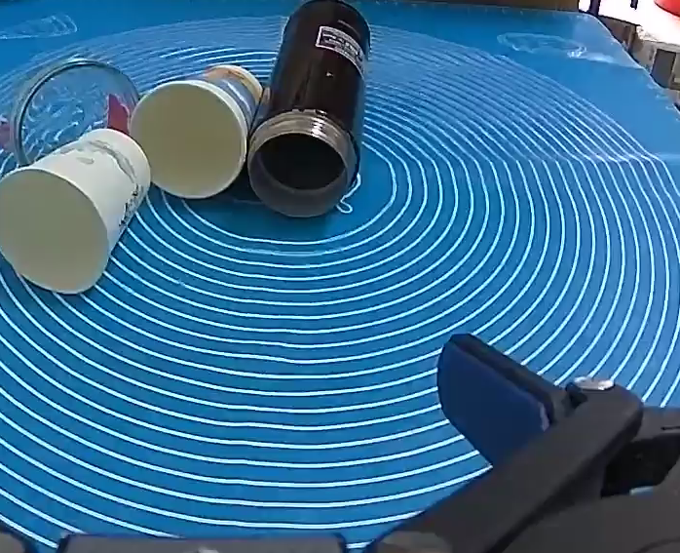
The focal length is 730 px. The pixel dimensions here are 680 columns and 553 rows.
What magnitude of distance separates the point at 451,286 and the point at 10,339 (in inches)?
8.83

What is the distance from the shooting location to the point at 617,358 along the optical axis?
34.9 centimetres

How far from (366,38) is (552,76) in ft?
0.617

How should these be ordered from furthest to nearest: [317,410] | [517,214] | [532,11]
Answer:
[532,11] > [517,214] > [317,410]

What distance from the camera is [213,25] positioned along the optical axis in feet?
2.066

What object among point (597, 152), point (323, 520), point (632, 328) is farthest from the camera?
point (597, 152)

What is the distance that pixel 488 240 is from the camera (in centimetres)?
41.7

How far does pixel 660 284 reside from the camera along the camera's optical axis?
1.292ft

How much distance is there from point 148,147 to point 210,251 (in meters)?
0.073

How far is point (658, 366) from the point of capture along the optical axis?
346 mm

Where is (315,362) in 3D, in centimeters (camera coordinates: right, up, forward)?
(-1.1, -4.0, 33.7)

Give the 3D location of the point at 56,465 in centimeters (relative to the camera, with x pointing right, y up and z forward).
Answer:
(-11.2, -8.1, 27.7)

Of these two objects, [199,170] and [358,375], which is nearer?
[358,375]

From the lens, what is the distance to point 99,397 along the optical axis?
0.307 m

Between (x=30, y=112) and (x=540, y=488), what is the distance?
1.563ft

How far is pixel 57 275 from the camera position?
0.344m

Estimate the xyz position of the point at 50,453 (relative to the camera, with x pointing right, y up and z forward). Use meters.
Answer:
(-0.117, -0.077, 0.281)

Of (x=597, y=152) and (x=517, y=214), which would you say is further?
(x=597, y=152)

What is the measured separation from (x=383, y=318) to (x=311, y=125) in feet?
0.360

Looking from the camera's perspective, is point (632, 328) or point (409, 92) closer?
point (632, 328)

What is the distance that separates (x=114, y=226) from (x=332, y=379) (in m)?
0.127

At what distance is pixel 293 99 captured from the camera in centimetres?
40.3

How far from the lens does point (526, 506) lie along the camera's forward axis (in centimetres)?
7.3
